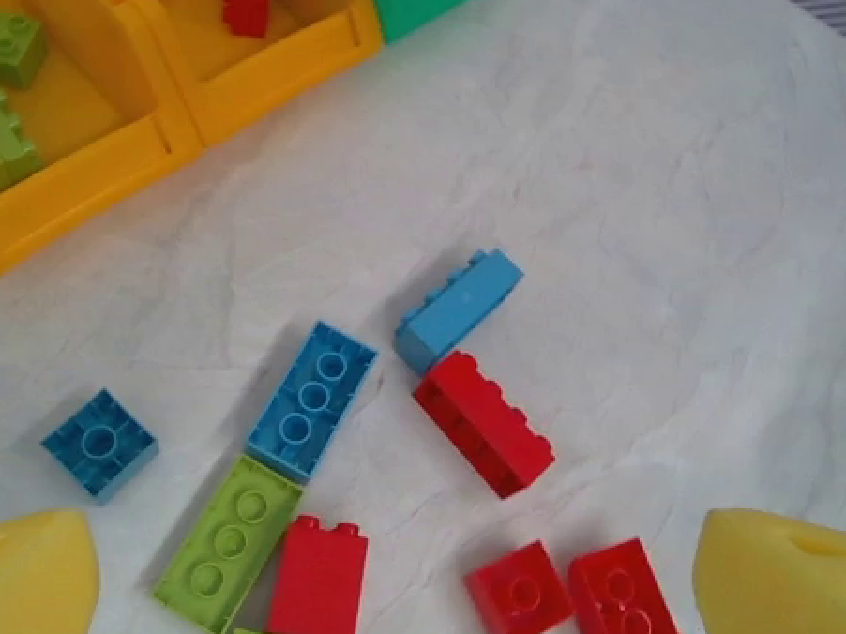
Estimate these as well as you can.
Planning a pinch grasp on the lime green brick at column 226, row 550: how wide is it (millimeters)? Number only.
32
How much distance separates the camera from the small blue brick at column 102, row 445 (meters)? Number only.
0.292
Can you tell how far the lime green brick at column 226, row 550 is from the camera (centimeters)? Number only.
29.3
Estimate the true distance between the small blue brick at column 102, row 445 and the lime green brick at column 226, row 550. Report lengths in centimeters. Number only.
6.5
